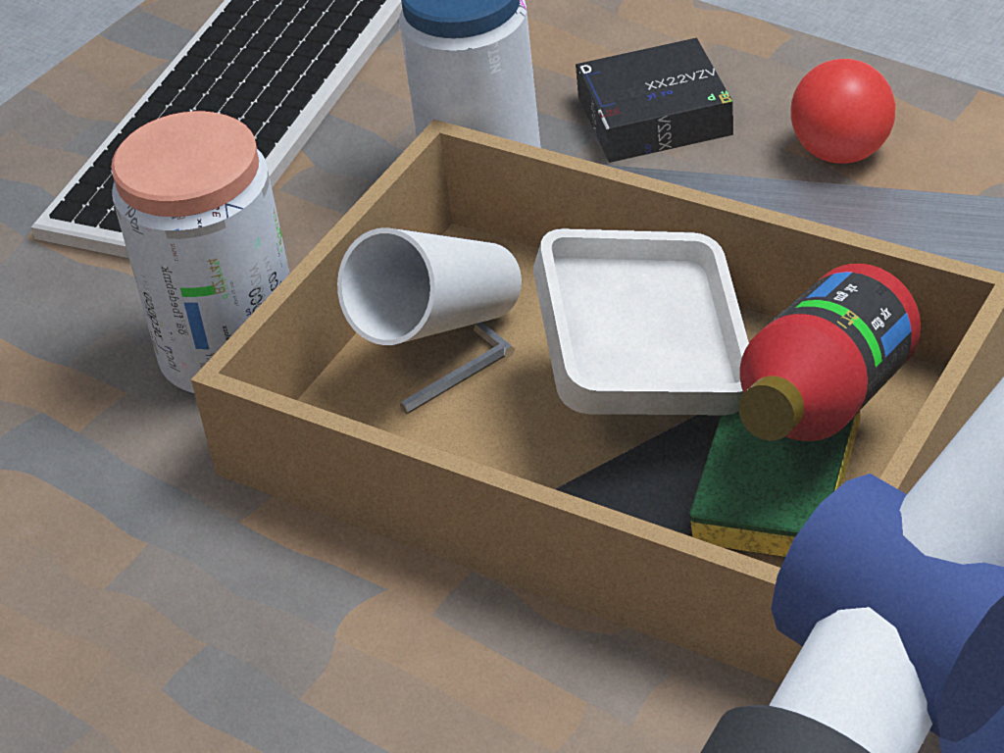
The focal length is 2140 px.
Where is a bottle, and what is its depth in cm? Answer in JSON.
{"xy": [828, 354], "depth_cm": 108.2}
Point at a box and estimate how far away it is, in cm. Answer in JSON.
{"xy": [654, 99], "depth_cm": 140.7}
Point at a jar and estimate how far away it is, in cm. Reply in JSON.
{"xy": [197, 233], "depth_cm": 118.6}
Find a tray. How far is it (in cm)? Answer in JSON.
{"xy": [640, 322], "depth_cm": 119.9}
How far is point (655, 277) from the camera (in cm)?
122.3
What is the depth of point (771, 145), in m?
1.406
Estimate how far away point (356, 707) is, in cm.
109.5
